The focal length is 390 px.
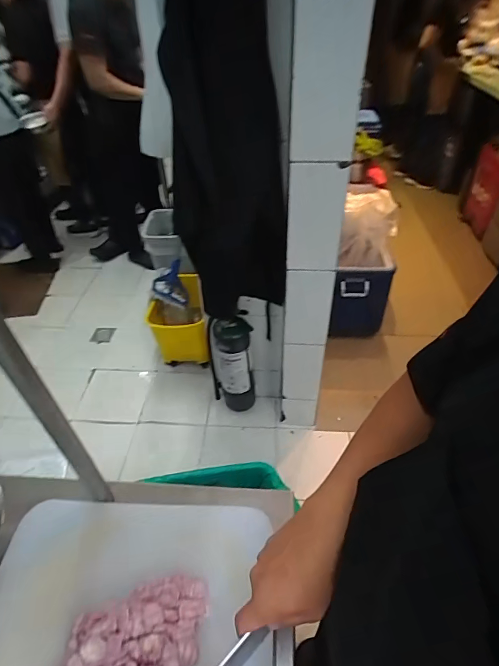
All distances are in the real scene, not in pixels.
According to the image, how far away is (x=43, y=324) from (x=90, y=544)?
71.98 inches

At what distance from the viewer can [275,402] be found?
1642mm

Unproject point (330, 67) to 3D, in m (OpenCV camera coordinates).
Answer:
(0.206, -0.673, 0.983)

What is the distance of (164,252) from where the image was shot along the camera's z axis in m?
1.909

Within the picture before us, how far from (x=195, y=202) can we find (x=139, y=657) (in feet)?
2.631

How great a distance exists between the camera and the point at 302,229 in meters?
1.017

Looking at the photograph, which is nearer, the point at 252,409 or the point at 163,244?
the point at 252,409

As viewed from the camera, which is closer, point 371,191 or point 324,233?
point 324,233

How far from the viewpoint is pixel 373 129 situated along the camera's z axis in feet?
7.499

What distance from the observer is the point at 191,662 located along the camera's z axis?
414 millimetres

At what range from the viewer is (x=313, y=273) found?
112.9cm

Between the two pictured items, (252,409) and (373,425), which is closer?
(373,425)

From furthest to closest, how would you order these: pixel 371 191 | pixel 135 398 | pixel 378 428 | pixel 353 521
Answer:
1. pixel 371 191
2. pixel 135 398
3. pixel 378 428
4. pixel 353 521

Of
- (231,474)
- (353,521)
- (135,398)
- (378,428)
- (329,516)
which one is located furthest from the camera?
(135,398)

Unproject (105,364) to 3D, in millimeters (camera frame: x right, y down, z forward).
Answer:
(-743, 164, 2002)

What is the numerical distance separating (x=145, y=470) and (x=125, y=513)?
1.023 metres

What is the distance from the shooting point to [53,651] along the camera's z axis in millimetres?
419

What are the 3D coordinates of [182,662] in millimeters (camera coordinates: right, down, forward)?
(-71, 351, 412)

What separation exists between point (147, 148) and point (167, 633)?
1291 mm

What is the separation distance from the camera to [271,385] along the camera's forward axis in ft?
5.526

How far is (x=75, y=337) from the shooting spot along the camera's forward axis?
2019mm

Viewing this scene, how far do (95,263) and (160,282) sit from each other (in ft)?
3.525

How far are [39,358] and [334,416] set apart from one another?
147.9cm
